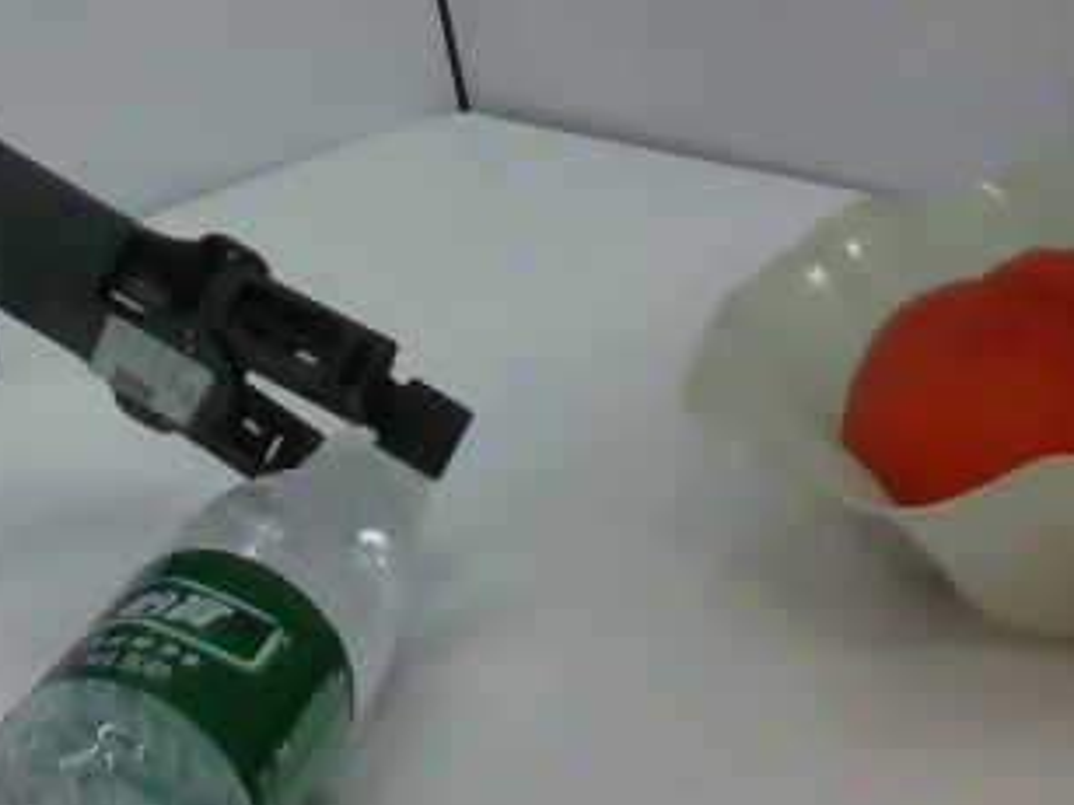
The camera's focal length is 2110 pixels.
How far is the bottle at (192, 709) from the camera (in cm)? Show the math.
Real size ≈ 5.8 cm
Edges: (79, 641), (319, 785)
Size in pixels = √((319 - 79)² + (785 - 641)²) = 280 px
Distance from the camera = focal length · real size / size in pixels = 2110 · 5.8 / 280 = 43.7 cm
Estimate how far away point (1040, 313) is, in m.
0.476
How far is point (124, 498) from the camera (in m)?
0.669
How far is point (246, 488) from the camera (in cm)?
50.3
